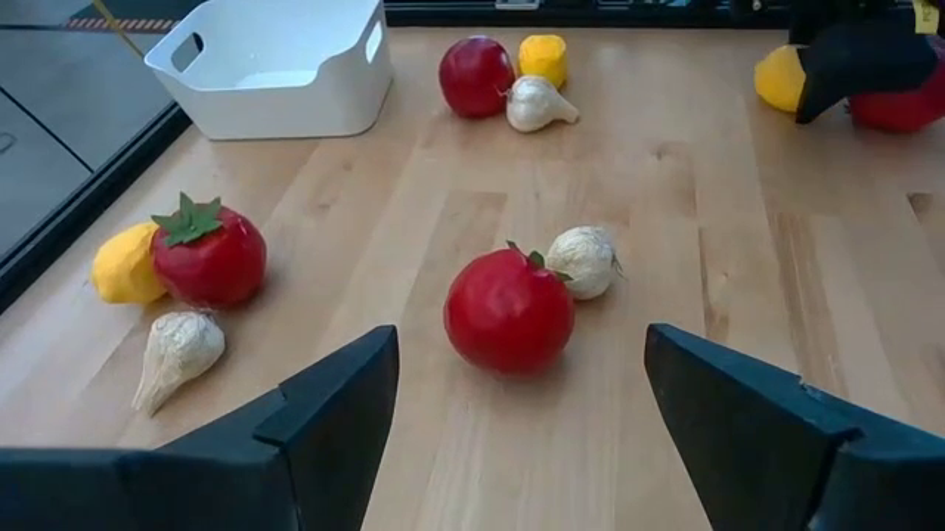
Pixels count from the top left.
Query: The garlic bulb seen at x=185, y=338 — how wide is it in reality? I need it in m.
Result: About 0.034 m.
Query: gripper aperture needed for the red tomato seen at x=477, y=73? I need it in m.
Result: About 0.068 m.
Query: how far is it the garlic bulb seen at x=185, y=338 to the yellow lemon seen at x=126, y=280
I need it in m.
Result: About 0.077 m.
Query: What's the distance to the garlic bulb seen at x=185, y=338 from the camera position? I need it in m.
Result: About 0.278 m.
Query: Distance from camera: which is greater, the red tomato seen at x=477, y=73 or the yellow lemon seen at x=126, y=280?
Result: The red tomato.
